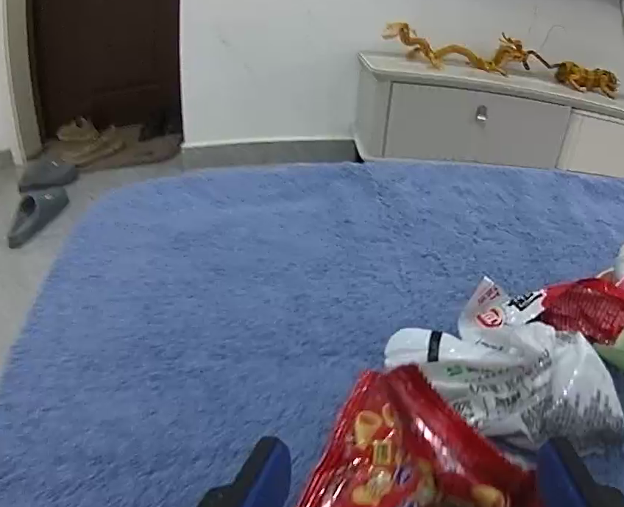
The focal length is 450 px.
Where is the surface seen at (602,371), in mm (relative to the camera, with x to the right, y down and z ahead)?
(122, 48, 157)

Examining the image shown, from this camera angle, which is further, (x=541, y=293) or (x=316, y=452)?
(x=541, y=293)

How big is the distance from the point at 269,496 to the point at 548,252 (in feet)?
0.900

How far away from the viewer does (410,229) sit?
0.313 metres

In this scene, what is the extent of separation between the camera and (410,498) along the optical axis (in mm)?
121

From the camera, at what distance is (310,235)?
0.309m

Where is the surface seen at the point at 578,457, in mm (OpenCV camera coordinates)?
(61, 47, 84)

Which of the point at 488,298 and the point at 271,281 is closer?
the point at 488,298

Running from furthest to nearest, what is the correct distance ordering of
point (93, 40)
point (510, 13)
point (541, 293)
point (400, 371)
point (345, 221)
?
point (93, 40), point (510, 13), point (345, 221), point (541, 293), point (400, 371)

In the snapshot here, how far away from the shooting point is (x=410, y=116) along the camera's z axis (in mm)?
1219

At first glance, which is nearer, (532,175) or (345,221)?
(345,221)

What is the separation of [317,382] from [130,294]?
0.136 metres

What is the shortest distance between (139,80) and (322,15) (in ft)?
3.514

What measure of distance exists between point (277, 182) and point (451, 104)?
98.9 centimetres

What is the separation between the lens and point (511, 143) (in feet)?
4.166

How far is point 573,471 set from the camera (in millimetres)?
80

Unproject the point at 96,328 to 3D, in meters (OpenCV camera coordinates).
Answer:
(-0.129, 0.038, 0.242)

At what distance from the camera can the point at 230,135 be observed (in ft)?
5.091

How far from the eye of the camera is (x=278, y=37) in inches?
53.59

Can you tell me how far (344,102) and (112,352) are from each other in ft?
4.581

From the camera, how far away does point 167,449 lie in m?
0.177

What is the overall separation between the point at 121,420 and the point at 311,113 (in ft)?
4.700

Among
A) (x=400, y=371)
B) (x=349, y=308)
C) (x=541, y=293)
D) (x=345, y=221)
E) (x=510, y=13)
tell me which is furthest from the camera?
(x=510, y=13)
